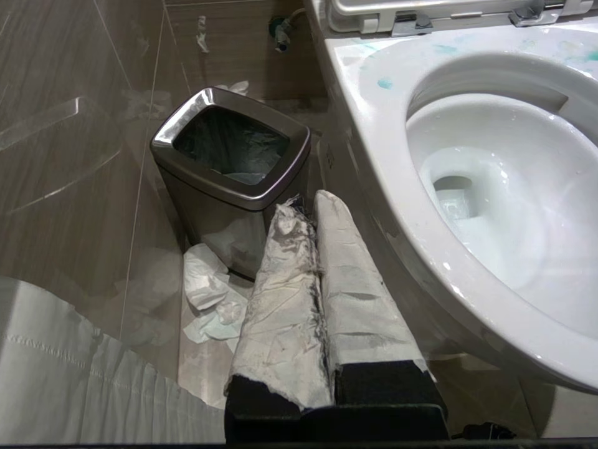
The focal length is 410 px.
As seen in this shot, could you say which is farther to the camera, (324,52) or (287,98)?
(287,98)

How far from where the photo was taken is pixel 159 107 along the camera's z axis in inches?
30.88

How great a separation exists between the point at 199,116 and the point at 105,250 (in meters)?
0.318

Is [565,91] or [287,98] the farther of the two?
[287,98]

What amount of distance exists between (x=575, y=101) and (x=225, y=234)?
53.7 cm

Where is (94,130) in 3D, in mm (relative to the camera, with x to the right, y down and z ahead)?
(-244, -112, 466)

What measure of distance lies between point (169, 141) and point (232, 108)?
0.123 metres

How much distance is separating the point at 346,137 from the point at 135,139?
331mm

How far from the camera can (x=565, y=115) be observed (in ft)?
1.855

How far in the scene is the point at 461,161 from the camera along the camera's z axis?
0.620 meters

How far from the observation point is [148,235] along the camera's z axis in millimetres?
622

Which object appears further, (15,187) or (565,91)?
(565,91)

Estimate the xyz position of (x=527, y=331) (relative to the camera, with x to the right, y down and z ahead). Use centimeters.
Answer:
(19.5, 9.2, 35.8)

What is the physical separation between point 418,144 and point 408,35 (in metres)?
0.145

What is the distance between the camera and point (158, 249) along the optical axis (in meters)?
0.667

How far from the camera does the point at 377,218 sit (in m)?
0.459

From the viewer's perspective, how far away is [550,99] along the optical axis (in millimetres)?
562

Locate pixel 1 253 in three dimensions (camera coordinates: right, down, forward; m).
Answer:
(-0.218, 0.021, 0.279)

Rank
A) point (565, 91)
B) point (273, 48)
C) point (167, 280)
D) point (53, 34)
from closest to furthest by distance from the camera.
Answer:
point (53, 34)
point (565, 91)
point (167, 280)
point (273, 48)

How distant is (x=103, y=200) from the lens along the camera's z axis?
1.527 ft

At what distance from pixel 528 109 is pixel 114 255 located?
1.911ft

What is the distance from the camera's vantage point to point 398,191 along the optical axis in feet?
1.426

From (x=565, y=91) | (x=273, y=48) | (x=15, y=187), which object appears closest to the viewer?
(x=15, y=187)
